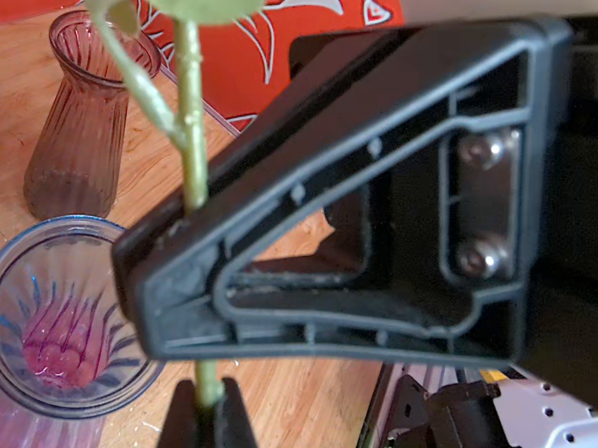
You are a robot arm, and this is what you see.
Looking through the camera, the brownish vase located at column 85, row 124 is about 36.8 centimeters away.
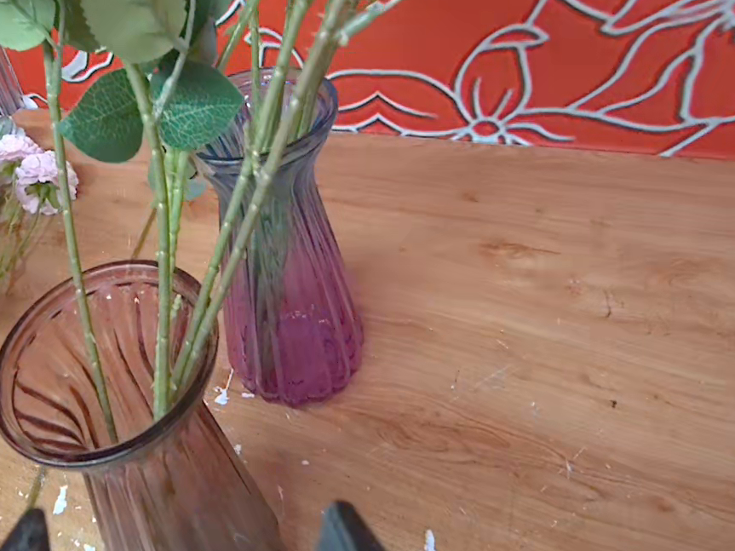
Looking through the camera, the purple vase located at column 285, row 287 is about 38.6 centimeters away.
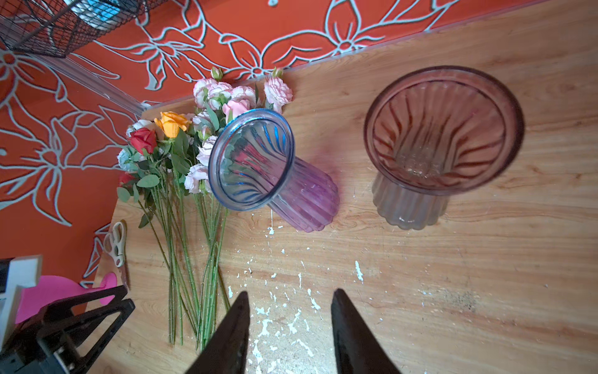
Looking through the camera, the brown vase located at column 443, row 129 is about 18.9 centimeters away.
